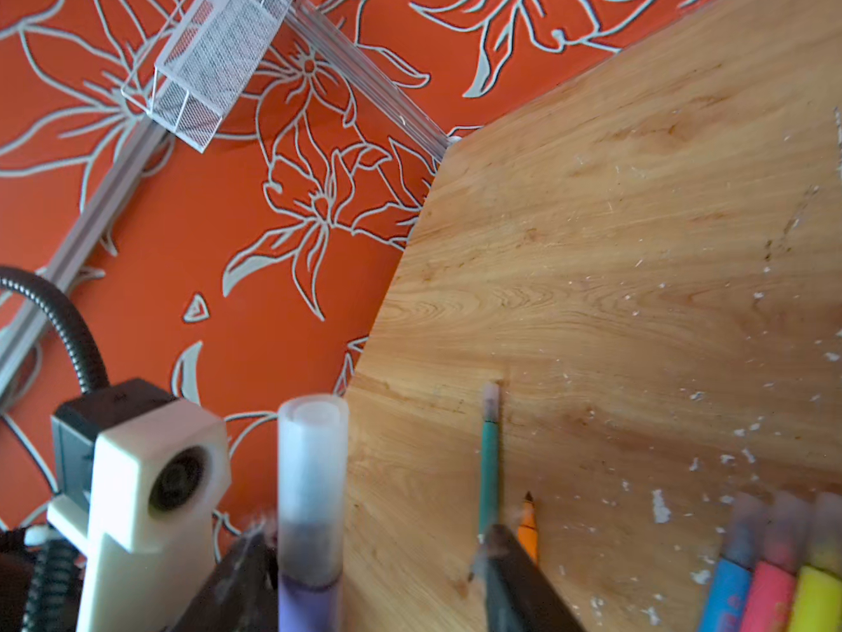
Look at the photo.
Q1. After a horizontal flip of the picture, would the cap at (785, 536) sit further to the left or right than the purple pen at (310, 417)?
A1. Left.

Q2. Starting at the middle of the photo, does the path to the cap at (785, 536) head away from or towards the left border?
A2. Away from.

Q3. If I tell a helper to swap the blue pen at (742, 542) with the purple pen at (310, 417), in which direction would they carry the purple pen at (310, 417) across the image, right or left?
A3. Right.

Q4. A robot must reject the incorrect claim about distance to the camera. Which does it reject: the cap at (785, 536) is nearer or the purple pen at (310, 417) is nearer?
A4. The cap is nearer.

